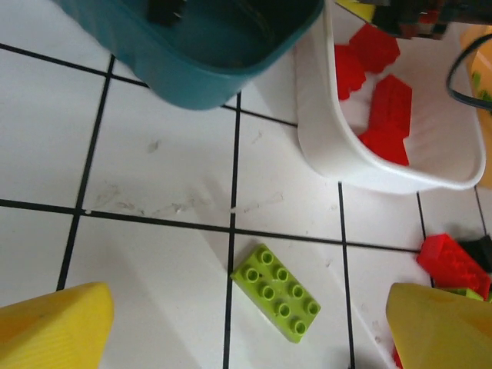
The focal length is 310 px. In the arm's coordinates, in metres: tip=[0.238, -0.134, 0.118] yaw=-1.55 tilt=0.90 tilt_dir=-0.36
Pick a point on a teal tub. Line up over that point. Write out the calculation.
Teal tub: at (207, 46)
Where the gripper would land: (172, 296)
Offset right in the picture: about 0.011 m
Offset up in the picture: about 0.196 m
Picture right, in the arm's axes = (cos(yaw), sin(yaw)) = (cos(-1.55), sin(-1.55)) = (0.021, -1.000)
Picture up, in the arm's axes = (-sin(yaw), cos(yaw)) = (1.000, 0.021)
Move = offset right * picture right + offset up * picture up = 0.011 * (0.021, -1.000) + 0.196 * (1.000, 0.021) = (0.196, -0.007) m
Target = tip + move = (0.238, -0.134) + (0.196, -0.007) = (0.434, -0.141) m
Length of the move = sqrt(0.196^2 + (-0.007)^2) = 0.196 m
Lined up before the move (within 0.02 m)? 0.196 >= 0.02, so no
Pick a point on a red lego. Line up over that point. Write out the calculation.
Red lego: at (377, 49)
Where the gripper would land: (172, 296)
Offset right in the picture: about 0.177 m
Offset up in the picture: about 0.233 m
Picture right, in the arm's axes = (cos(yaw), sin(yaw)) = (cos(-1.55), sin(-1.55)) = (0.021, -1.000)
Picture up, in the arm's axes = (-sin(yaw), cos(yaw)) = (1.000, 0.021)
Move = offset right * picture right + offset up * picture up = 0.177 * (0.021, -1.000) + 0.233 * (1.000, 0.021) = (0.237, -0.172) m
Target = tip + move = (0.238, -0.134) + (0.237, -0.172) = (0.475, -0.306) m
Length of the move = sqrt(0.237^2 + (-0.172)^2) = 0.293 m
Lined up before the move (within 0.02 m)? 0.293 >= 0.02, so no
